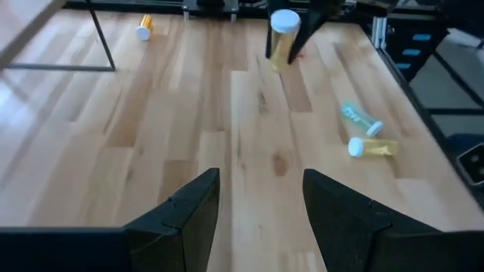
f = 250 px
Which way — right or left — should the gripper move to back off from the yellow bottle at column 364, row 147?
Answer: left
Is the cap at column 373, row 129 at a distance of more than 600 millimetres from the gripper's fingertips, in a straight line? Write 1 for yes and 0 for no.
Answer: 0
